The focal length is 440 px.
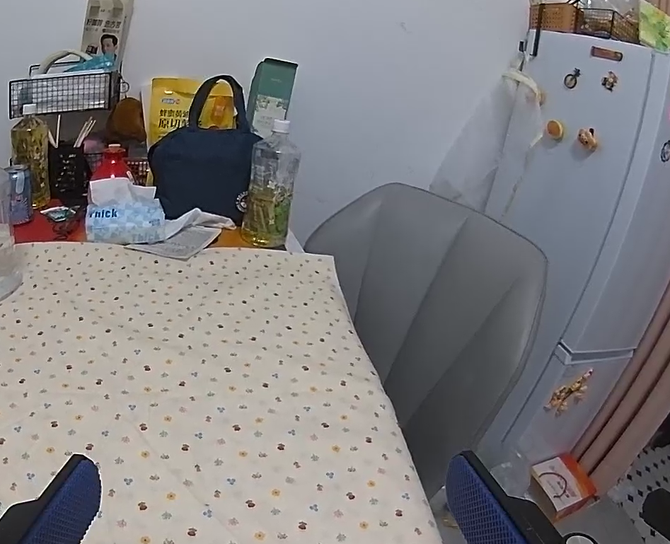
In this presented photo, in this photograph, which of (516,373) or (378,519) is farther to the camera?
(516,373)

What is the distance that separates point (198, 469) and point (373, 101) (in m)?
1.086

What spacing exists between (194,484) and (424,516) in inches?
8.14

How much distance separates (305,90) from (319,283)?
64.4 cm

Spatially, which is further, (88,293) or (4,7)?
(4,7)

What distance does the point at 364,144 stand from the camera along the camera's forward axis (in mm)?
1219

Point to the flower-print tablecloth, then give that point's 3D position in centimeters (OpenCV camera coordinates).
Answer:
(130, 378), at (-21.0, 10.7, 40.4)

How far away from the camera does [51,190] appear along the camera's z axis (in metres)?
0.821

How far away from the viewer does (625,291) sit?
1018 millimetres

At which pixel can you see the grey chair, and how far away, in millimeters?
(434, 301), 778 millimeters

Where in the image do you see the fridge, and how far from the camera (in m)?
(618, 180), 0.919 m

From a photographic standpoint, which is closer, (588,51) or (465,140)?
(588,51)

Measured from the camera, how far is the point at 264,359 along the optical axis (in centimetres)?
49.3

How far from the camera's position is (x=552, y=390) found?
1.100 m

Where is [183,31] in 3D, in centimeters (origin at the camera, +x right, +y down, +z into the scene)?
(-34.9, -62.2, 93.1)

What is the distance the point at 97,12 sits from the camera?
30.05 inches

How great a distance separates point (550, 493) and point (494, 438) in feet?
0.962

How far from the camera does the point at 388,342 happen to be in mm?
826

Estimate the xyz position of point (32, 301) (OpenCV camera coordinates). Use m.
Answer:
(-0.401, 0.027, 0.480)

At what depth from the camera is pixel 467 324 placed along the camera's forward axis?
71.5 cm
